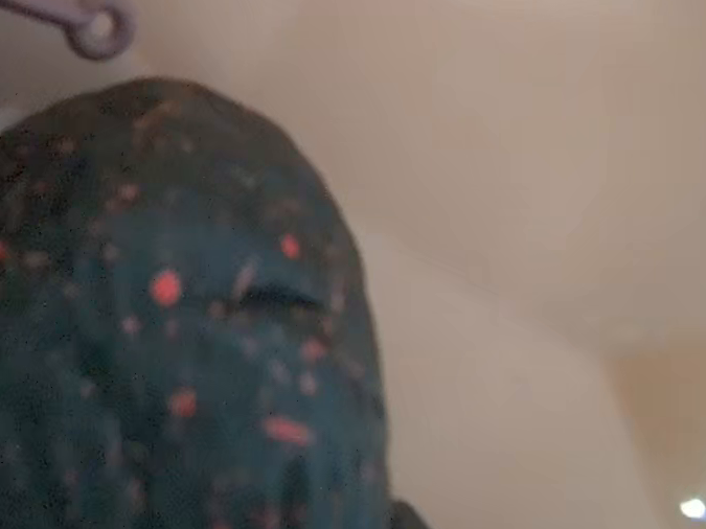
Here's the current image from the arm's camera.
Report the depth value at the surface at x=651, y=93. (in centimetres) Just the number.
9
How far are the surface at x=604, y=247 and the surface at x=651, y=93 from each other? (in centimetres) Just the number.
2
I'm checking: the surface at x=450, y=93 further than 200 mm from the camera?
No
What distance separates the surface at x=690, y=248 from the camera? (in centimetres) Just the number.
10
